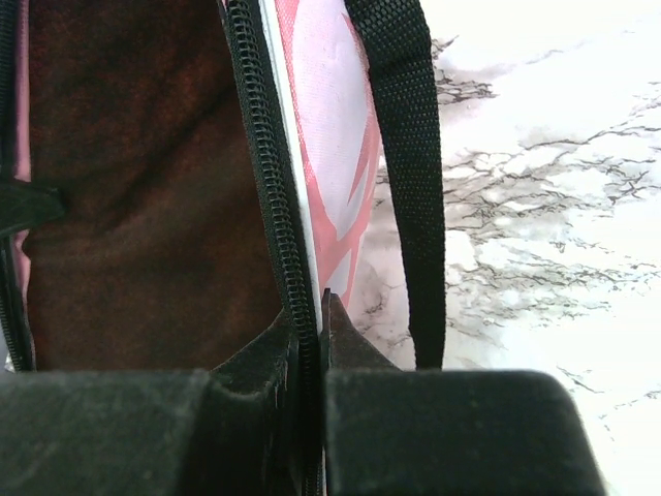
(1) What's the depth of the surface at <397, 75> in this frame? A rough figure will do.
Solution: Roughly 14 centimeters from the viewpoint.
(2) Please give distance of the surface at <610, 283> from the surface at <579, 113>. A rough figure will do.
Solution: ~11 centimeters
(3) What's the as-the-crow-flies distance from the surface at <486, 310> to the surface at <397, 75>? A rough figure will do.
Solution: I'd say 20 centimeters.
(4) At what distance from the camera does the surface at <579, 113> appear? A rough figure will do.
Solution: 27 centimeters from the camera.
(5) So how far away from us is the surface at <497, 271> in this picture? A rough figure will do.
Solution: Roughly 28 centimeters.
